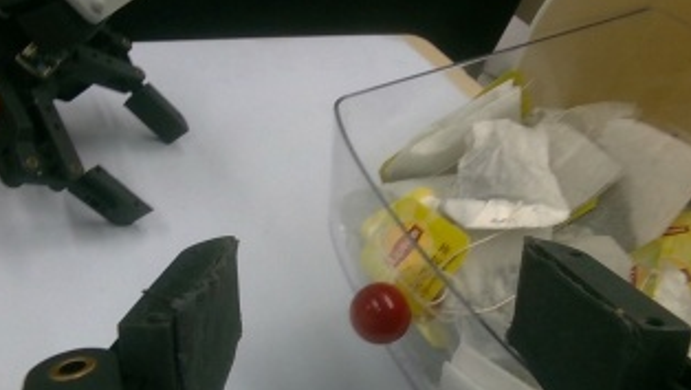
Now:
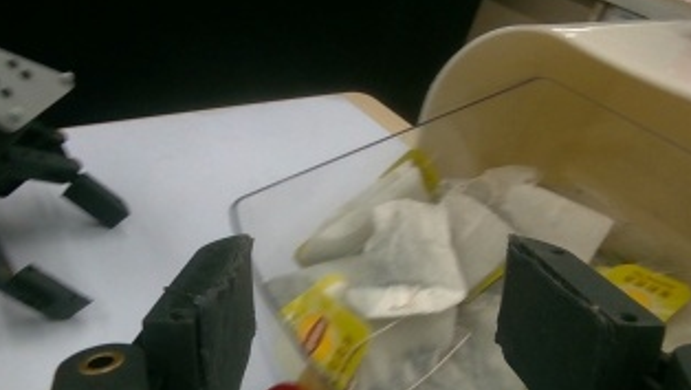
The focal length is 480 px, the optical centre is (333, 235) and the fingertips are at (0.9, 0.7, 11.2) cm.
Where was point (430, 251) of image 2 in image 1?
[530, 171]
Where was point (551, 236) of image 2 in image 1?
[649, 173]
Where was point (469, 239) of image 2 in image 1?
[564, 167]
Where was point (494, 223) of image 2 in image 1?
[591, 153]
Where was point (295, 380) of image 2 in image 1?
[390, 281]
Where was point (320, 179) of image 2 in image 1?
[411, 93]
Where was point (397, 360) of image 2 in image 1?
[489, 275]
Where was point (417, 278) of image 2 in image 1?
[519, 194]
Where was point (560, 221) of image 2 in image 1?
[661, 158]
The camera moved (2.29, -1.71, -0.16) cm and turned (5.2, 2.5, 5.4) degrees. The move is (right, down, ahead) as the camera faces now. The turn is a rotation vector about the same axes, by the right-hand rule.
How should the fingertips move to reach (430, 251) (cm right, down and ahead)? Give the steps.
Same point in image 1: (530, 171)
Lens distortion: small
With the camera's turn undone = (530, 171) rotated by (-5.2, -2.5, -5.4) degrees = (500, 199)
Parallax in x = 500 - 430 = 70 px
Pixels from centre = 500 - 333 = 167 px
Depth = (focal length × move right - pixels from centre × move ahead) / parallax = (480 × 2.29 - 167 × (-0.16)) / 70 = (1099.2 - (-26.72)) / 70 = 1125.92 / 70 = 16.1 cm
Right of the camera = (x - centre x) × depth / focal length = (430 - 333) × 16.1 / 480 = 3.3 cm
Down from the camera = (y - centre y) × depth / focal length = (251 - 235) × 16.1 / 480 = 0.5 cm
From the fingertips = (right, down, depth) - fingertips = (3.3, 0.5, 16.1) - (0.9, 0.7, 11.2) = (2.4, -0.2, 4.9) cm
If I closed now, would that point be between the fingertips? no
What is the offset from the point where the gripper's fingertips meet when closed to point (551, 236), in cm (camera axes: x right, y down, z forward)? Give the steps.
Same point in image 1: (649, 173)
Lens distortion: small
With the camera's turn undone = (649, 173) rotated by (-5.2, -2.5, -5.4) degrees = (612, 191)
Parallax in x = 612 - 551 = 61 px
Pixels from centre = 612 - 333 = 279 px
Depth = (focal length × move right - pixels from centre × move ahead) / parallax = (480 × 2.29 - 279 × (-0.16)) / 61 = (1099.2 - (-44.64)) / 61 = 1143.84 / 61 = 18.8 cm
Right of the camera = (x - centre x) × depth / focal length = (551 - 333) × 18.8 / 480 = 8.5 cm
Down from the camera = (y - centre y) × depth / focal length = (236 - 235) × 18.8 / 480 = 0.0 cm
From the fingertips = (right, down, depth) - fingertips = (8.5, 0.0, 18.8) - (0.9, 0.7, 11.2) = (7.6, -0.7, 7.6) cm
If I closed now, would that point be between the fingertips? no
